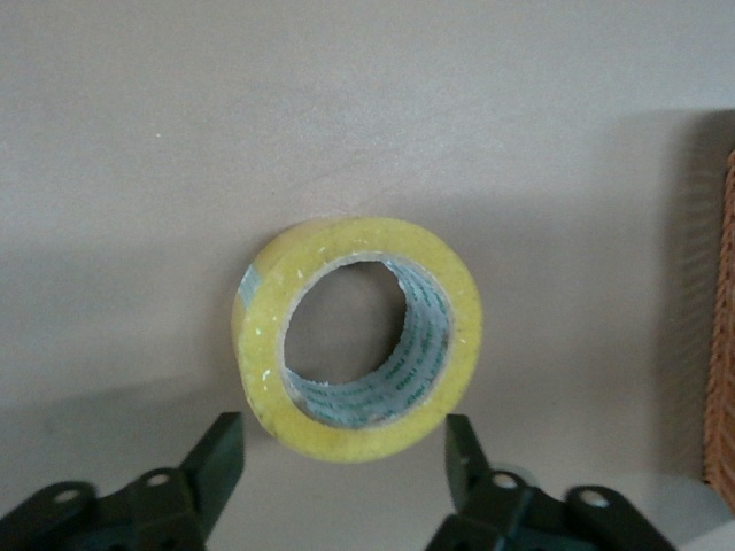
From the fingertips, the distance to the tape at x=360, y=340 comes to 7.9 centimeters.
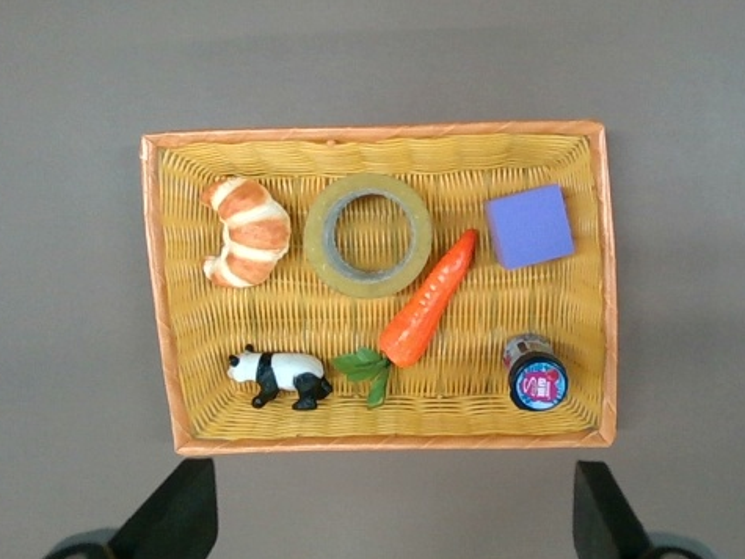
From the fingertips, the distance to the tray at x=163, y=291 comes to 43.0 centimeters.
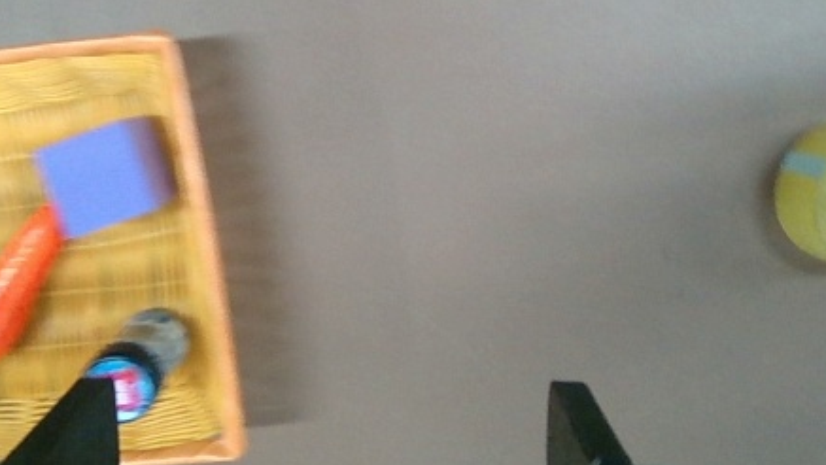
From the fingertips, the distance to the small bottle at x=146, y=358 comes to 33.0 centimeters.
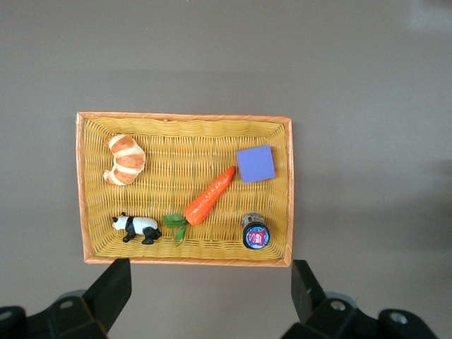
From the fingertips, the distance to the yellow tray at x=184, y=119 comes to 37.5 centimeters.
